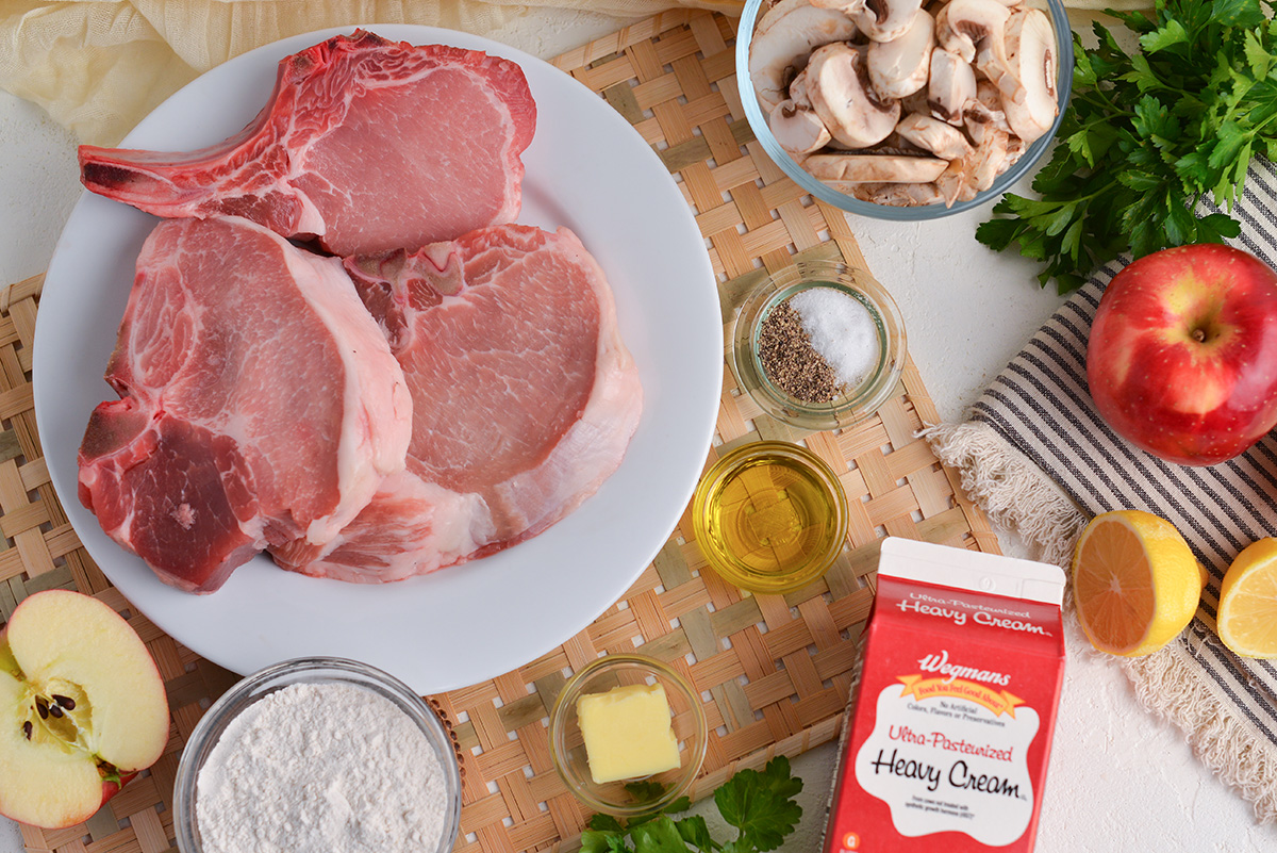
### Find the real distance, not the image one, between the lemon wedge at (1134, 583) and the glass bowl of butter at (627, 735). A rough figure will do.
approx. 199 millimetres

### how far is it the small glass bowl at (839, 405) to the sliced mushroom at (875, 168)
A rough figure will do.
approx. 95 millimetres

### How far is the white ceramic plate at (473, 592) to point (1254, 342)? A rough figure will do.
approx. 305 millimetres

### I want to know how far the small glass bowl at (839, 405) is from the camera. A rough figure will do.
approx. 504 millimetres

